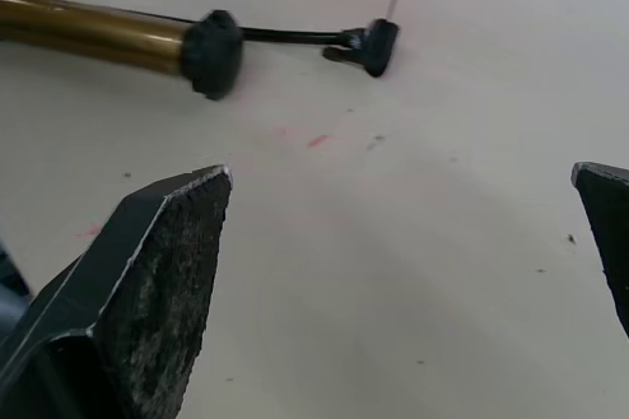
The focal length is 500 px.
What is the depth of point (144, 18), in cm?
25.7
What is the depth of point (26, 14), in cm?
26.4
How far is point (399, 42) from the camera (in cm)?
30.5
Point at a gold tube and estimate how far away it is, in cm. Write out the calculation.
Pixel: (98, 32)
Edges: (76, 52), (85, 6)
Span in pixels = √((85 − 76)² + (52 − 6)²) = 47 px
Real span ≈ 2.5 cm
Distance = focal length × real span ÷ span in pixels = 500 × 2.5 ÷ 47 = 26.6 cm
